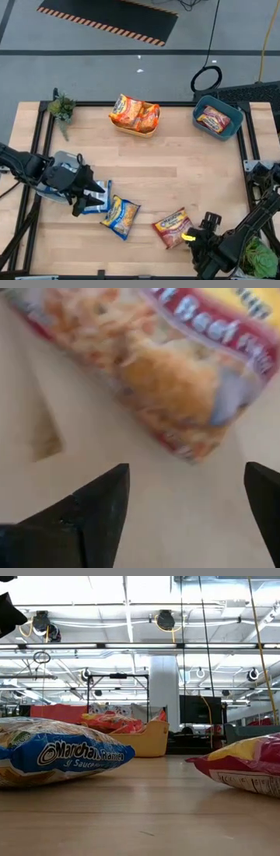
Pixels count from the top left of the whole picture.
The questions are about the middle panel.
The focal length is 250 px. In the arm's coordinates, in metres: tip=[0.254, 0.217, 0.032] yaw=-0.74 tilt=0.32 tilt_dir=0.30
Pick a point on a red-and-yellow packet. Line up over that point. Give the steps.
Red-and-yellow packet: at (169, 358)
Spot straight below the gripper: (168, 454)
Offset right in the picture ≈ -0.008 m
Offset up in the picture ≈ 0.047 m
Picture right, in the arm's axes = (cos(yaw), sin(yaw)) = (cos(-0.74), sin(-0.74)) = (0.738, -0.674)
Picture up, in the arm's axes = (-sin(yaw), cos(yaw)) = (0.674, 0.738)
Move = offset right × picture right + offset up × picture up = -0.008 × (0.738, -0.674) + 0.047 × (0.674, 0.738) = (0.026, 0.040) m
Target = tip + move = (0.254, 0.217) + (0.026, 0.040) = (0.280, 0.257) m
Distance to move = √(0.026² + 0.040²) = 0.048 m
Lined up to begin with (within 0.02 m)? 0.048 ≥ 0.02, so no
